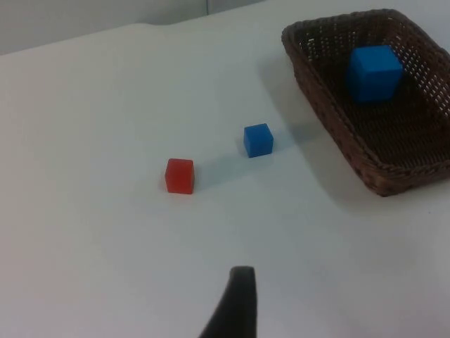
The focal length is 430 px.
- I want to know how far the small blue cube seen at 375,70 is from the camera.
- 53.5 centimeters
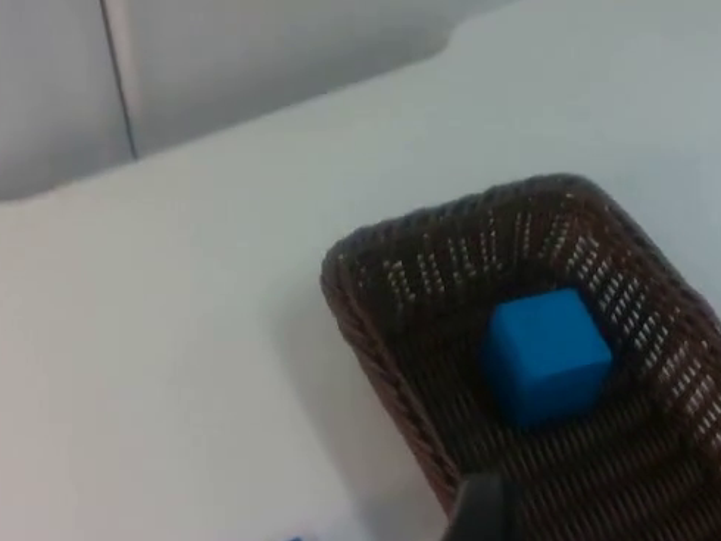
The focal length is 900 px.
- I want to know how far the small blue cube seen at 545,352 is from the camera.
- 46.9 centimeters
